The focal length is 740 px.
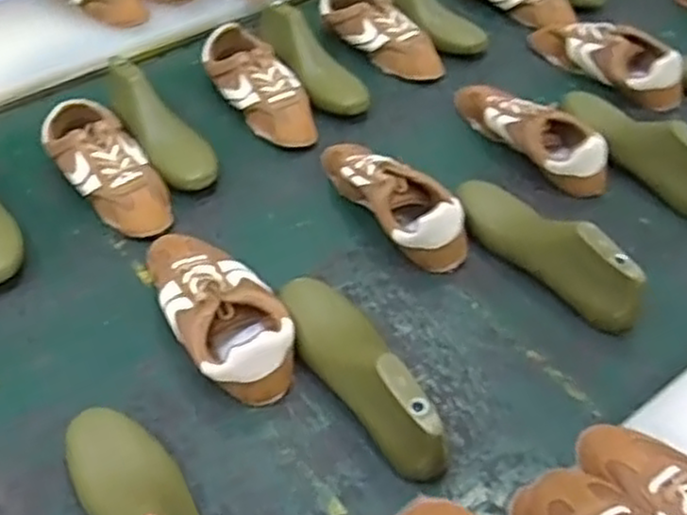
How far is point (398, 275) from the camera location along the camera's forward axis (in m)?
0.85

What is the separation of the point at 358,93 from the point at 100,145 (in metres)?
0.36

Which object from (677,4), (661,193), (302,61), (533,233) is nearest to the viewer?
(533,233)

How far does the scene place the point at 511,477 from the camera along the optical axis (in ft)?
2.28

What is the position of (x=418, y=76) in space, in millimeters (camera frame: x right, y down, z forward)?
(112, -271, 1117)

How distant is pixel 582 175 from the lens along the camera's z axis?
929 millimetres

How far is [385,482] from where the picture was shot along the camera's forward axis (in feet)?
2.23

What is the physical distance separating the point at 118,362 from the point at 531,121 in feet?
1.91

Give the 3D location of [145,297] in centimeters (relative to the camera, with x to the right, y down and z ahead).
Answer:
(-22.1, 4.5, 81.7)

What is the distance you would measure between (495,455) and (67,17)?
34.45 inches

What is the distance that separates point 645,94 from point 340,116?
17.40 inches

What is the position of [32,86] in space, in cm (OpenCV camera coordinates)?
(-43.6, -24.1, 102.2)

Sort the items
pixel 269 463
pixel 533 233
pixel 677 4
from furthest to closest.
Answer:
1. pixel 677 4
2. pixel 533 233
3. pixel 269 463

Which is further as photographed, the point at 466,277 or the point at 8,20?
the point at 8,20

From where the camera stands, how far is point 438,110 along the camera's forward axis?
3.505 feet

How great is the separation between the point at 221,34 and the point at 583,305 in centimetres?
63.6

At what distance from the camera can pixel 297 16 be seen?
1.07 metres

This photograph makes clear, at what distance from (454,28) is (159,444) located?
0.78m

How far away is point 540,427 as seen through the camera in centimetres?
72.6

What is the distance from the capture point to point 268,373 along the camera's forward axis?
0.72m

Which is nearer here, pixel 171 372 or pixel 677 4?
pixel 171 372

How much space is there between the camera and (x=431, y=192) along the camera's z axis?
87.2cm

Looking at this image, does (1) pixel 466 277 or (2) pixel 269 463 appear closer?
(2) pixel 269 463
